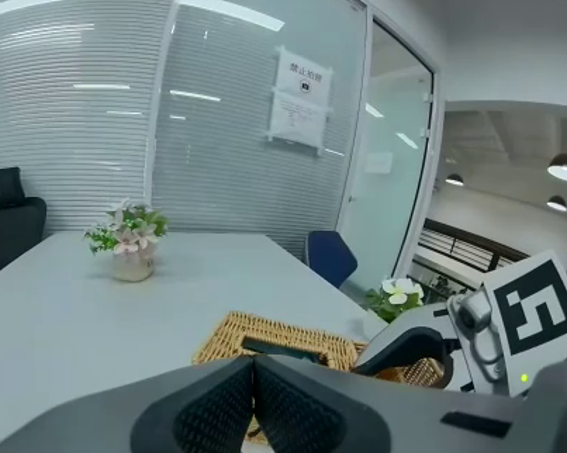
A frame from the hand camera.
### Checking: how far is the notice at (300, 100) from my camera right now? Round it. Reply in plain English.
105 centimeters, roughly.

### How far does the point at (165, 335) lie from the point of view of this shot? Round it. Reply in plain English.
30 centimeters.

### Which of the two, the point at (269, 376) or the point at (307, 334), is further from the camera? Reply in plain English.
The more distant is the point at (307, 334).

